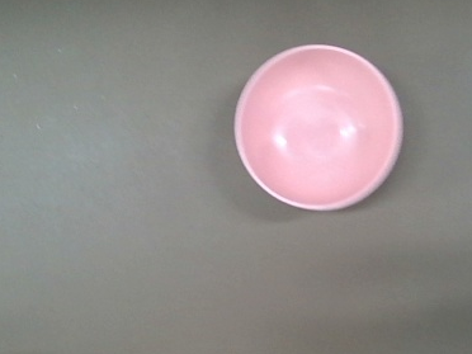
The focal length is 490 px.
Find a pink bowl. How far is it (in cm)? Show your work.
Location: (320, 121)
Opposite edges: (235, 128), (401, 128)
Size in pixels = 401 − 235 = 166 px
Actual size ≈ 13.9 cm
Depth = focal length × actual size ÷ size in pixels = 490 × 13.9 ÷ 166 = 41.0 cm
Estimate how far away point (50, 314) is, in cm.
48.8
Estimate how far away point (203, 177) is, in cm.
47.1
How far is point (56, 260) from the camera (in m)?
0.48
